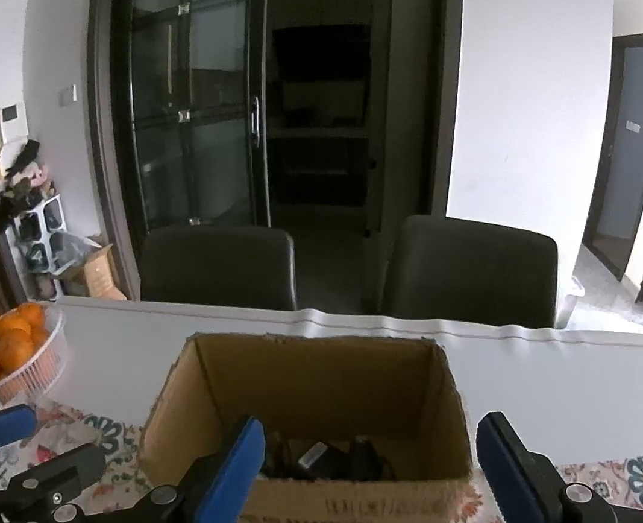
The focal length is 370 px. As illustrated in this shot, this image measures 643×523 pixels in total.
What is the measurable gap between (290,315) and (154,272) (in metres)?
0.338

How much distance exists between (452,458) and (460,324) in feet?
1.251

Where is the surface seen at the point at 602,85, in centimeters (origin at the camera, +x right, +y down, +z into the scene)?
(100.3, -72.8, 98.7)

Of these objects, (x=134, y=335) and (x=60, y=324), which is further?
(x=134, y=335)

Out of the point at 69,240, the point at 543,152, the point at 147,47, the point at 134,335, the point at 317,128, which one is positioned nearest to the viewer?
the point at 134,335

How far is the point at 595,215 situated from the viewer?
9.323ft

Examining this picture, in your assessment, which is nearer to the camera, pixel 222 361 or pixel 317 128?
pixel 222 361

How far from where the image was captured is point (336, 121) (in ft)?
9.348

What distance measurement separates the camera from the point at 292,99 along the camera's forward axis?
9.191 feet

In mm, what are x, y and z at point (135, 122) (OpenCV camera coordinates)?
(-879, -680, 1513)

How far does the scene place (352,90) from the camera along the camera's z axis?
2.680m

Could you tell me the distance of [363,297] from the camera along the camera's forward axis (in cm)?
182.7

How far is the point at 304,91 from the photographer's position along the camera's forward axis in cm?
275.4

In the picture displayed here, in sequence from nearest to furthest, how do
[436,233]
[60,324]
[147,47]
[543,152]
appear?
[60,324], [436,233], [543,152], [147,47]

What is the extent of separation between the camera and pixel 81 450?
11.9 cm

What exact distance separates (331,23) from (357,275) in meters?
1.978

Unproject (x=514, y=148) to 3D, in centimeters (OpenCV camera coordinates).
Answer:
(67.8, -43.7, 118.2)

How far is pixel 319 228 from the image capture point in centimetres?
296.7

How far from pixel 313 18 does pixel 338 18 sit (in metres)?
0.199

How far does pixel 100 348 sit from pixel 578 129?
157.3 cm

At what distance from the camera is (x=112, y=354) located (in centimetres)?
55.1

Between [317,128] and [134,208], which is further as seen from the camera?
[317,128]

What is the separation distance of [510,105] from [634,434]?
114.8cm
